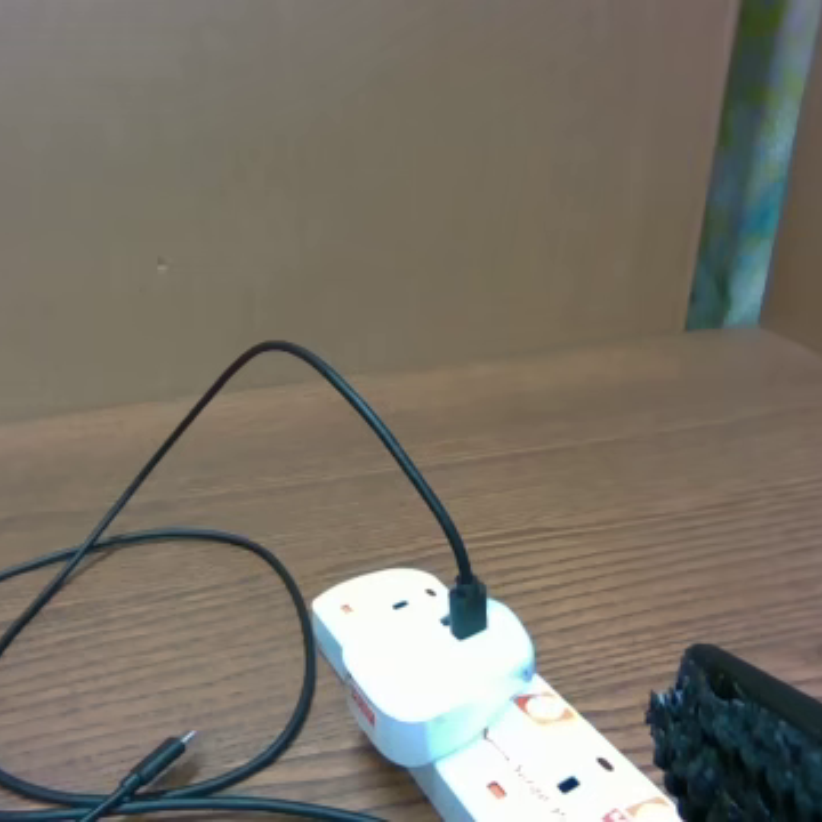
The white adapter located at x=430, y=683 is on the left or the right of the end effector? right
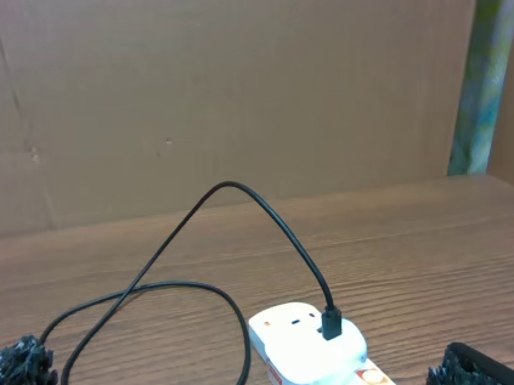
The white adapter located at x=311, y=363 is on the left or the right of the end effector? right
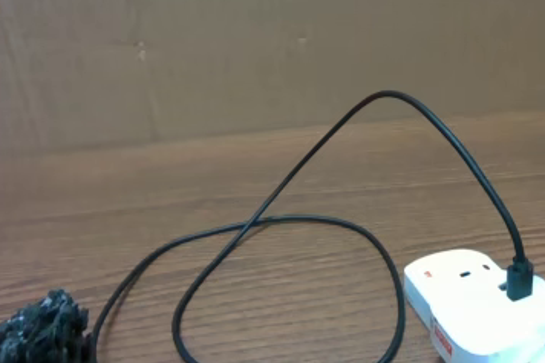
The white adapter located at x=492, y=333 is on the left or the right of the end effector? right
